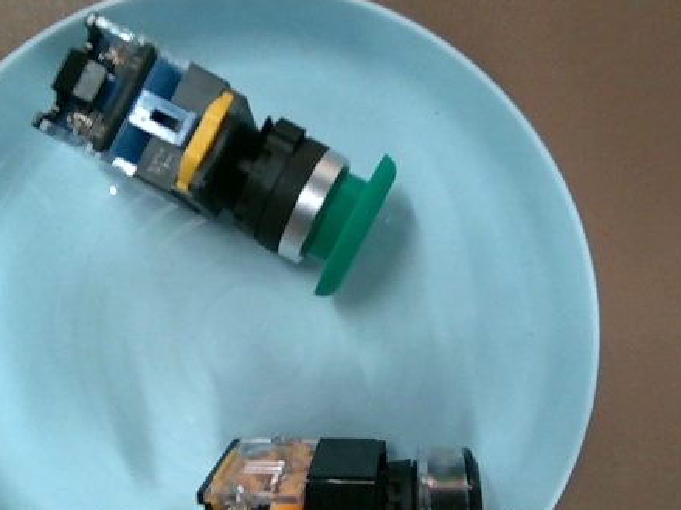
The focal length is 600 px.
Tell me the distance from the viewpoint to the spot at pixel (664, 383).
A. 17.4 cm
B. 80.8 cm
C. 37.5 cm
A. 17.4 cm
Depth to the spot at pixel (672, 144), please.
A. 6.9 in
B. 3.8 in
A. 6.9 in
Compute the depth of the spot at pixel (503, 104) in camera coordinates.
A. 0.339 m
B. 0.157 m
B. 0.157 m
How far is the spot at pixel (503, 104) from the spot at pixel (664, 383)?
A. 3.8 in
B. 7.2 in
A. 3.8 in
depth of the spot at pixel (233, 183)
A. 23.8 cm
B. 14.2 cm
B. 14.2 cm
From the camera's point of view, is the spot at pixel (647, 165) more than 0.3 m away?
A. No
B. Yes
A. No
